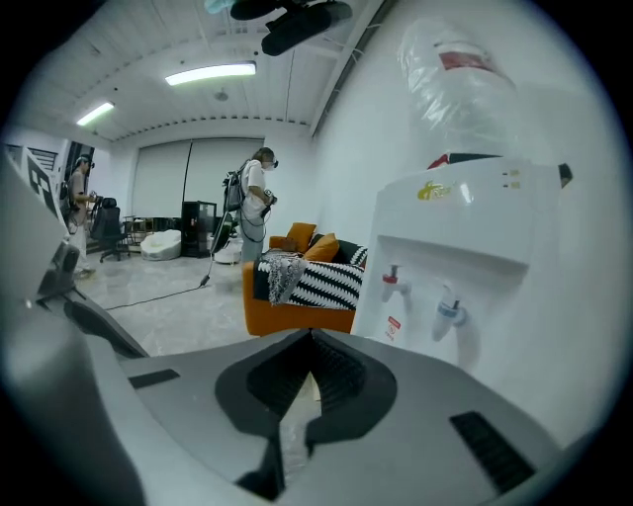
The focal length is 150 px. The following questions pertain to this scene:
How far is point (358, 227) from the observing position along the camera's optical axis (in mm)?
1006

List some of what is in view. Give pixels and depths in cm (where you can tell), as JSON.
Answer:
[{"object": "red tap", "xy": [393, 280], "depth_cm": 22.0}, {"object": "crinkled clear bottle", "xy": [465, 84]}, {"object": "blue tap", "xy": [444, 313]}, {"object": "sofa held black-and-white striped cushions", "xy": [331, 282], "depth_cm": 67.1}]

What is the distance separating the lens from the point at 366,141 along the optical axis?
0.908 m

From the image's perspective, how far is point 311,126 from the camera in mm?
2372

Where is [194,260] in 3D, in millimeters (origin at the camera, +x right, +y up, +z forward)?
(-2110, -86, 2291)

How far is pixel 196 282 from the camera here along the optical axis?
1519 millimetres

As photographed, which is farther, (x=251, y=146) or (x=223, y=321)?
(x=251, y=146)

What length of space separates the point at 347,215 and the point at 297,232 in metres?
1.102

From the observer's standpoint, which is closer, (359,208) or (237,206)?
(359,208)

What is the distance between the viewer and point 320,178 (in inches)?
83.25

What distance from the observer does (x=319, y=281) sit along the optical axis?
2.171ft

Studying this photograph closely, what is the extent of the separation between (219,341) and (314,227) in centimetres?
181.2

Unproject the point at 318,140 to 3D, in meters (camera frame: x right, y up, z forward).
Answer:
(0.128, 2.128, 2.378)

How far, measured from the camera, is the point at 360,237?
971 millimetres

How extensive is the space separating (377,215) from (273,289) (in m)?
0.497

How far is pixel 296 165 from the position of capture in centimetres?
268.9

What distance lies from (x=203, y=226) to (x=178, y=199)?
1056mm

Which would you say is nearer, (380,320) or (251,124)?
(380,320)
